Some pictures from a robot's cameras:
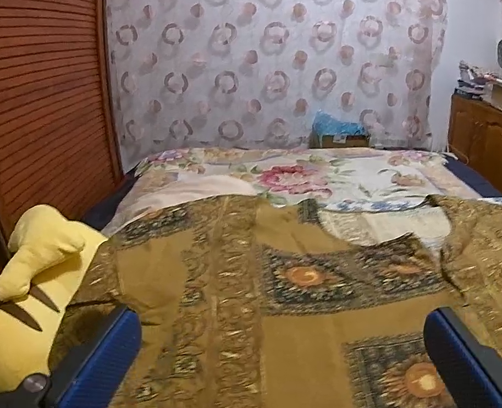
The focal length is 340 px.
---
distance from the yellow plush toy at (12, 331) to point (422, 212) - 59.1 centimeters
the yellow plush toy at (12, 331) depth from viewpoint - 35.5 centimeters
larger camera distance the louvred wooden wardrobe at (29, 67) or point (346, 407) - the louvred wooden wardrobe at (29, 67)
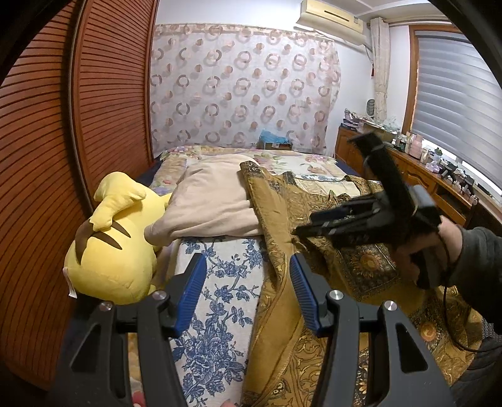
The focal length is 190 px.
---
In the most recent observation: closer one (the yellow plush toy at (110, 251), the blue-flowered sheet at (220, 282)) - the blue-flowered sheet
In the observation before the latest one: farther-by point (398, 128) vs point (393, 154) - 63.6 centimeters
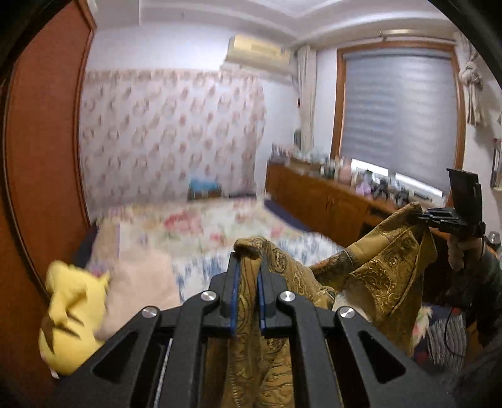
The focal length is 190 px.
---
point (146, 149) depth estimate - 179.0 centimeters
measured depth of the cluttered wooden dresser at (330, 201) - 170.1 centimeters
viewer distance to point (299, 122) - 245.1 centimeters
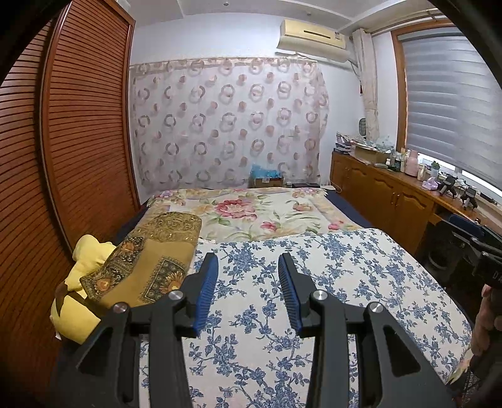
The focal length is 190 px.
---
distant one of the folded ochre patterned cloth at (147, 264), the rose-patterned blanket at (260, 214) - the rose-patterned blanket
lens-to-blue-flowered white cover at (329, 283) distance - 33.5 centimeters
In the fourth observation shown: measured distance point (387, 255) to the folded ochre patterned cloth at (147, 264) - 53.7 centimeters
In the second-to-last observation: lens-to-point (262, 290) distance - 8.4 centimeters
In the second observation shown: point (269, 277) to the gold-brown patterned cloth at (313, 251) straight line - 8.2 centimeters
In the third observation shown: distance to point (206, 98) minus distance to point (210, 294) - 179.8 centimeters
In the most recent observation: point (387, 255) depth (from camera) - 39.1 centimeters
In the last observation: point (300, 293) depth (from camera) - 8.0 centimeters
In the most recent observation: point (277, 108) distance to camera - 191.3 centimeters
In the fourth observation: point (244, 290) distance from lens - 32.9 centimeters
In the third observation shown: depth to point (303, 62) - 187.7 centimeters
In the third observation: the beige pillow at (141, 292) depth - 33.5 centimeters
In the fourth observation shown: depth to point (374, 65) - 138.9 centimeters
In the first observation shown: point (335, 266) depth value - 32.6 centimeters
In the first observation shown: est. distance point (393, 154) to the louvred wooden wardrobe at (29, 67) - 147.8 centimeters
